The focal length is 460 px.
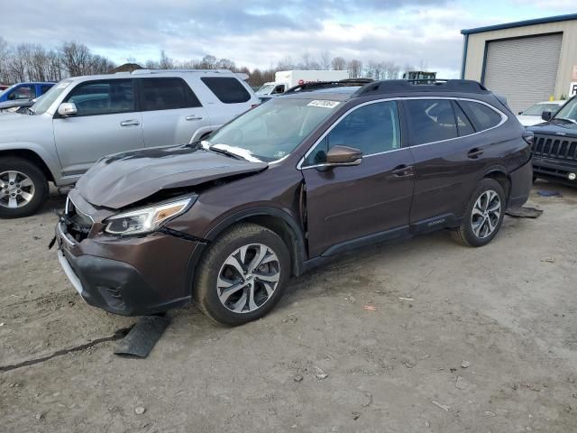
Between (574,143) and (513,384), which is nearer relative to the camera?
(513,384)

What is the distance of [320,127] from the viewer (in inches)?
150

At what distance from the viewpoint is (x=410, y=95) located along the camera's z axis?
14.5 feet

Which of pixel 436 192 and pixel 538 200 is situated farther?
pixel 538 200

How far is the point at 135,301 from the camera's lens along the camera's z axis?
3.04 meters

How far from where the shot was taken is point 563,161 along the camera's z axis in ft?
25.1

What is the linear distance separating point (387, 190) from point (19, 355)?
3105 mm

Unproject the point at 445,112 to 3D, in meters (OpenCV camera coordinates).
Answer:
(1.60, -1.06, 4.71)

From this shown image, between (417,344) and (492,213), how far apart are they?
8.19ft

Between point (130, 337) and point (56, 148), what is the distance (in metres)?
4.05

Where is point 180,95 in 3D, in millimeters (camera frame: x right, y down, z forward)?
(-1709, -1923, 7324)

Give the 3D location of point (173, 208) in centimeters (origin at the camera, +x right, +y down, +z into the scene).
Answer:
(-77, -5, 308)

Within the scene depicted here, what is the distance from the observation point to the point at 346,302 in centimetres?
392

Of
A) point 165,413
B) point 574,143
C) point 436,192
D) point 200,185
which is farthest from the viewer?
point 574,143

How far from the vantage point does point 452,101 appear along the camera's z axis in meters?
4.80

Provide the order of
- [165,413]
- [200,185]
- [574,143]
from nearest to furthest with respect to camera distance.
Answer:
[165,413], [200,185], [574,143]

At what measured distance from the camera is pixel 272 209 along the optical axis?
3439mm

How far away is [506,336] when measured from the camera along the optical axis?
3.44 m

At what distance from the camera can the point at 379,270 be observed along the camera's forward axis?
182 inches

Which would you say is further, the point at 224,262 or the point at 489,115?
the point at 489,115

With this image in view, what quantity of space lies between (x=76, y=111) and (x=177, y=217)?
13.5ft

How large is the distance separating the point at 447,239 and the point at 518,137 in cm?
140

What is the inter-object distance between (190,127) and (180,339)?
4.52 meters
